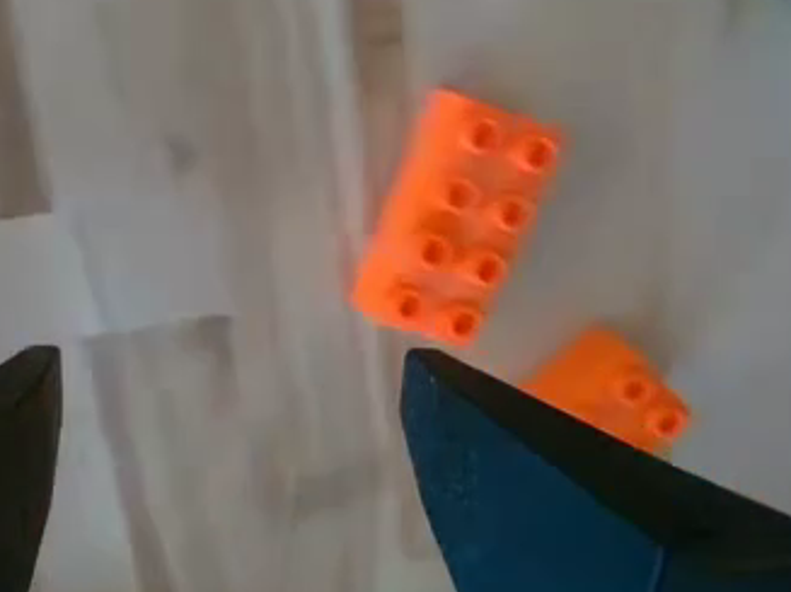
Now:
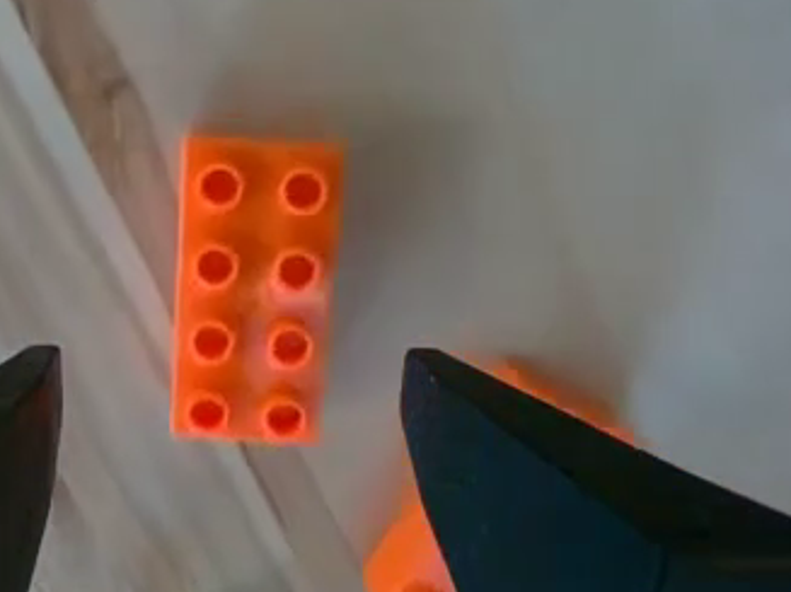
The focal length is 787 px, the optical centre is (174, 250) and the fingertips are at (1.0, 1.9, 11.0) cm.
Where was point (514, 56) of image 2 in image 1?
[680, 106]
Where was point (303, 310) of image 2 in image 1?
[506, 244]
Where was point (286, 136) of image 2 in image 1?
[526, 114]
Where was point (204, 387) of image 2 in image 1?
[415, 286]
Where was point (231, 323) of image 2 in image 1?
[453, 240]
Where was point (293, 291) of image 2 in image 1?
[507, 228]
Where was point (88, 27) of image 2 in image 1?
out of view
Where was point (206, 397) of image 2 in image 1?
[414, 294]
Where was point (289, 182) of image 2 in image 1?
[529, 145]
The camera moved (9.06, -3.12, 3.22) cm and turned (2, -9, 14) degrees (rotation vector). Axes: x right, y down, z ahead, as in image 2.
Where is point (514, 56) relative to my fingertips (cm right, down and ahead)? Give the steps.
In image 1: (680, 106)
Lens distortion: small
Without the rotation = (680, 106) rotated by (-2, 9, -14) degrees = (814, -29)
Disparity in x = 814 - 514 = 300 px
Pixels from centre = 814 - 174 = 640 px
Depth = (focal length · move right - pixels from centre · move ahead) / disparity = (787 · 9.06 - 640 · 3.22) / 300 = (7130.22 - 2060.8) / 300 = 5069.42 / 300 = 16.9 cm
Right of the camera = (x - centre x) · depth / focal length = (514 - 174) · 16.9 / 787 = 7.3 cm
Down from the camera = (y - centre y) · depth / focal length = (56 - 250) · 16.9 / 787 = -4.2 cm
Offset = (right, down, depth) - fingertips = (7.3, -4.2, 16.9) - (1.0, 1.9, 11.0) = (6.3, -6.1, 5.9) cm
If I closed now, would that point be between the fingertips? no
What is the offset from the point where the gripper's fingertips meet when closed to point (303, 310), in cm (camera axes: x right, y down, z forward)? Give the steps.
In image 1: (506, 244)
Lens distortion: small
Without the rotation = (506, 244) rotated by (-2, 9, -14) degrees = (652, 169)
Disparity in x = 652 - 303 = 349 px
Pixels from centre = 652 - 174 = 478 px
Depth = (focal length · move right - pixels from centre · move ahead) / disparity = (787 · 9.06 - 478 · 3.22) / 349 = (7130.22 - 1539.16) / 349 = 5591.06 / 349 = 16.0 cm
Right of the camera = (x - centre x) · depth / focal length = (303 - 174) · 16.0 / 787 = 2.6 cm
Down from the camera = (y - centre y) · depth / focal length = (310 - 250) · 16.0 / 787 = 1.2 cm
Offset = (right, down, depth) - fingertips = (2.6, 1.2, 16.0) - (1.0, 1.9, 11.0) = (1.6, -0.7, 5.0) cm
If I closed now, would that point be between the fingertips? no
